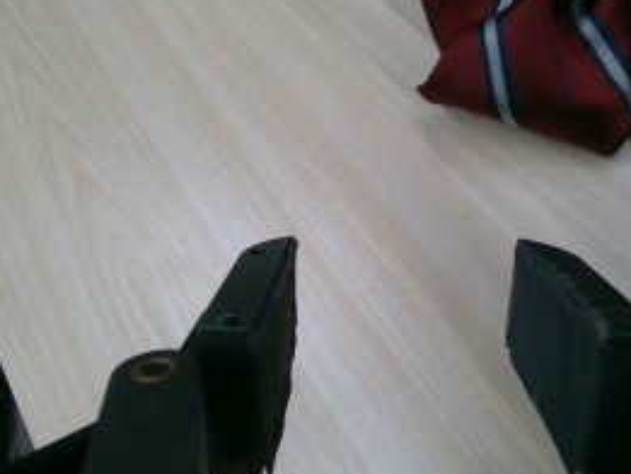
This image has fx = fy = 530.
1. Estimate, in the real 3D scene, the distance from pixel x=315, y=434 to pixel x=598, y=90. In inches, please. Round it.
about 6 in
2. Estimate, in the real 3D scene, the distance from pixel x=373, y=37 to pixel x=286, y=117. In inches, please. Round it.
about 2 in
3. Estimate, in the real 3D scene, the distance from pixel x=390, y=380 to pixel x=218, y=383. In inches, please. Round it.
about 4 in
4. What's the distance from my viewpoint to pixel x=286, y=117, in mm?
about 210 mm
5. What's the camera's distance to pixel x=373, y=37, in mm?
about 206 mm
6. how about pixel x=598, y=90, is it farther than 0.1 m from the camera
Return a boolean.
true
